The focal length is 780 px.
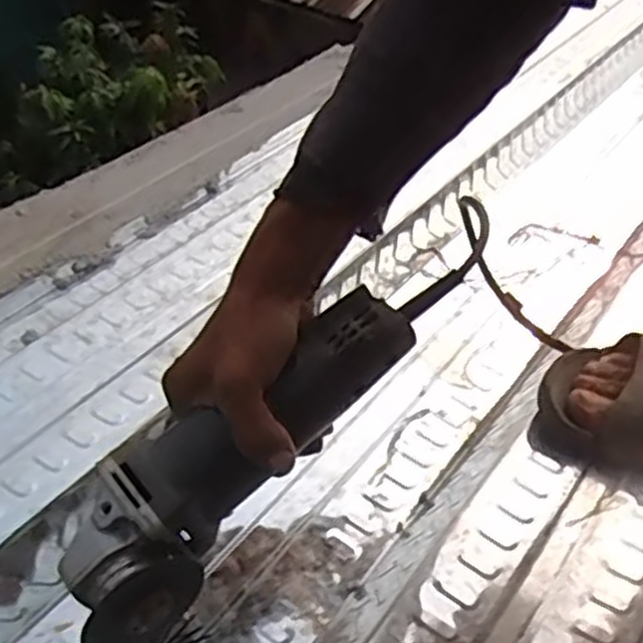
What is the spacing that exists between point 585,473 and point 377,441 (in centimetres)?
15.2

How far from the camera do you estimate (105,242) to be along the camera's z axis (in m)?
0.775

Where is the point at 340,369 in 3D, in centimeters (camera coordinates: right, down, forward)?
(1.1, 3.0, 45.6)

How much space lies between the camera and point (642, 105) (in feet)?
3.243

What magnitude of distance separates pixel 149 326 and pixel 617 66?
2.115 feet

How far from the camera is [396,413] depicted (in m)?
0.630

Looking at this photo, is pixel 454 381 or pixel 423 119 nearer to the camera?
pixel 423 119

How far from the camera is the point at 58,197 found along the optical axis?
81.7 centimetres

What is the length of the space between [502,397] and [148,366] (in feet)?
0.946

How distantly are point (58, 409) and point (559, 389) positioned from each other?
0.357 meters

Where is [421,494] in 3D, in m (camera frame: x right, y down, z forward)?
(0.073, 0.129, 0.564)

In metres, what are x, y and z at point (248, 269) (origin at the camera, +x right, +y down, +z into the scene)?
(-0.041, -0.026, 0.445)

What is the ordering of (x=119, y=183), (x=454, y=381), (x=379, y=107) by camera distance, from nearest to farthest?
1. (x=379, y=107)
2. (x=454, y=381)
3. (x=119, y=183)

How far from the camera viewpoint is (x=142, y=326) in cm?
61.4

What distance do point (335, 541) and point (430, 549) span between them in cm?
7.5

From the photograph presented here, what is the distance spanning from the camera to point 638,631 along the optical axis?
441 mm

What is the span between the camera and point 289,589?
491mm

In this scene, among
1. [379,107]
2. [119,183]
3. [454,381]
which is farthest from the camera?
[119,183]

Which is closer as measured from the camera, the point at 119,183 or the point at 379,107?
the point at 379,107

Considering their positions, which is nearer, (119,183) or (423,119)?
(423,119)

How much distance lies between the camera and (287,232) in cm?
44.5

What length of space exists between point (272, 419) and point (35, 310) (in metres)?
0.362

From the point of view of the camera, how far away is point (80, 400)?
0.545 meters
